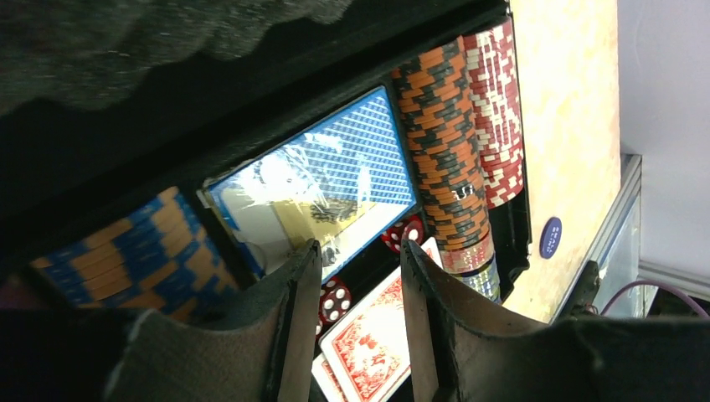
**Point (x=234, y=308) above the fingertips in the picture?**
No.

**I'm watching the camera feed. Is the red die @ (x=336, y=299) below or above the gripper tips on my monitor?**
Below.

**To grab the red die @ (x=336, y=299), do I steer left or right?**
Left.

